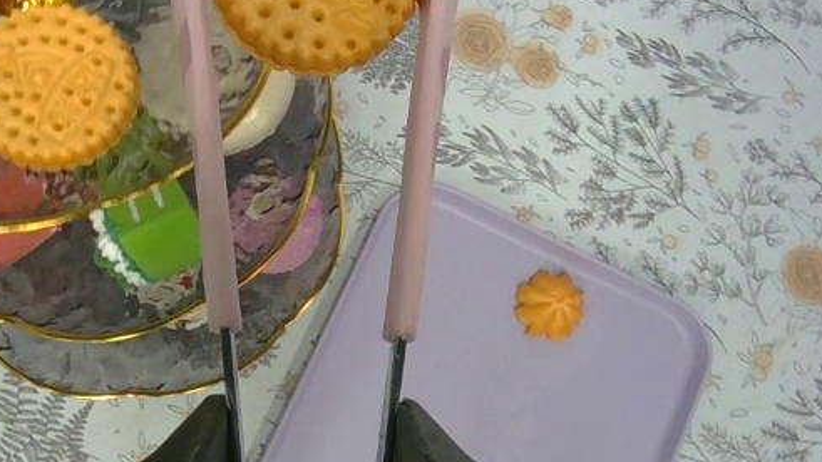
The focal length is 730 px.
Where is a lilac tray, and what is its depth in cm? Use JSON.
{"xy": [568, 410], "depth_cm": 43.5}
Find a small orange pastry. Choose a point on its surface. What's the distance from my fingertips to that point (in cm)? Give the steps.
Where the fingertips would meet: pixel (312, 412), depth: about 14.9 cm
Small orange pastry: pixel (548, 297), depth: about 43.3 cm
Forward = object depth - fingertip depth = 43.3 - 14.9 = 28.4 cm
Right of the fingertips: about 13.9 cm
Down from the fingertips: about -3.4 cm
Total distance = sqrt(forward^2 + right^2 + down^2) = sqrt(28.4^2 + 13.9^2 + (-3.4)^2) = 31.8 cm
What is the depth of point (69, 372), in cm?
41.3
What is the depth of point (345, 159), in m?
0.450
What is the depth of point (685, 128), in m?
0.468
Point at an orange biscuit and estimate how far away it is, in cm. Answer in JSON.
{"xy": [20, 92], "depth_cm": 19.1}
